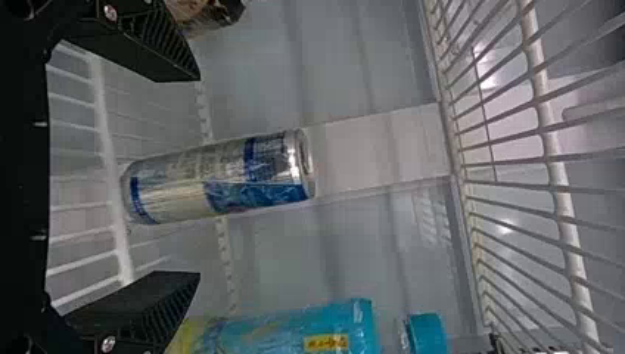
What's the z-distance of the can at (254,176) from the camera, in m?
0.213 metres
the depth at the blue-capped bottle at (295,329), in m?
0.218 metres
Quick one: depth of the spot at (406,70), in m?
0.377 metres
Judge whether the spot at (126,89) lies more than 0.41 metres away from the camera. Reply YES or NO.
NO
The spot at (198,179) vs the spot at (227,288): is the first one nearer the camera? Reply YES or NO.
YES
